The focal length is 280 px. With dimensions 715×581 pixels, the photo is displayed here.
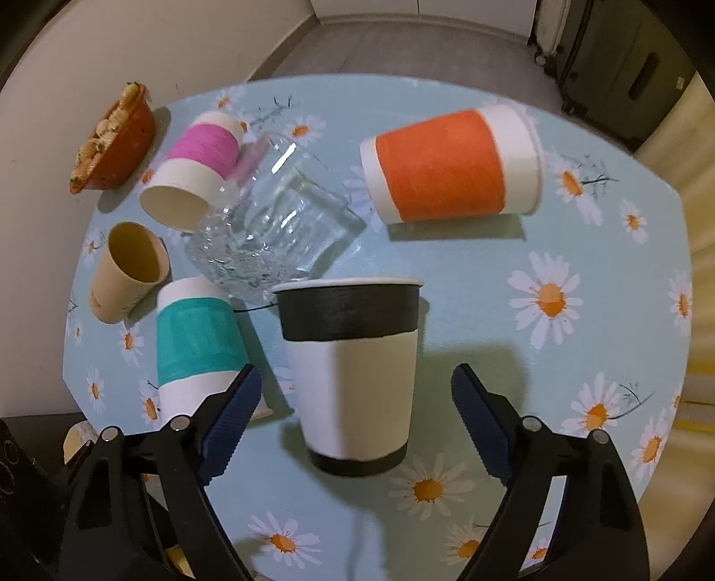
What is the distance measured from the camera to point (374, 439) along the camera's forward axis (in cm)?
10.8

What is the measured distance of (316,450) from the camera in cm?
11.6

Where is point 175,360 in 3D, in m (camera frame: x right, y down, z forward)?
(-0.097, 0.034, 0.124)

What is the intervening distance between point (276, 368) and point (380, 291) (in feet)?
0.362

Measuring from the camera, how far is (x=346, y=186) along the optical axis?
7.39 inches

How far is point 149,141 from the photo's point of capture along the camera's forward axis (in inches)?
10.15

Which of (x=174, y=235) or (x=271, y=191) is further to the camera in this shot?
(x=174, y=235)

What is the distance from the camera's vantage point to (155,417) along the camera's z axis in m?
0.196

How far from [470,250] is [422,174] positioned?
65 millimetres

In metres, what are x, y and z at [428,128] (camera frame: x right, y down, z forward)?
(0.039, -0.087, 0.119)

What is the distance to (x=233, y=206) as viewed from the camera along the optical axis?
0.433 feet

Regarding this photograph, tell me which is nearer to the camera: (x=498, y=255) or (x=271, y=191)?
(x=271, y=191)

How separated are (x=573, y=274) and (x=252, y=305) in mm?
230

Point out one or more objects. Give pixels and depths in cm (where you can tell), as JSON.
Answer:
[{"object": "pink-banded cup", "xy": [197, 170], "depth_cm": 15.2}, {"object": "clear glass", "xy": [273, 233]}, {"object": "orange-banded cup", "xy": [452, 168], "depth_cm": 11.7}, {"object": "teal-banded cup", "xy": [197, 344], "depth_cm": 13.2}, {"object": "tan cup", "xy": [128, 273]}]

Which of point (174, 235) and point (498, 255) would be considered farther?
point (174, 235)

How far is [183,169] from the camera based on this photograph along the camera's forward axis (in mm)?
146

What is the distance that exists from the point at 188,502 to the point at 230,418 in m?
0.043

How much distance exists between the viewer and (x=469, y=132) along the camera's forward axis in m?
0.109
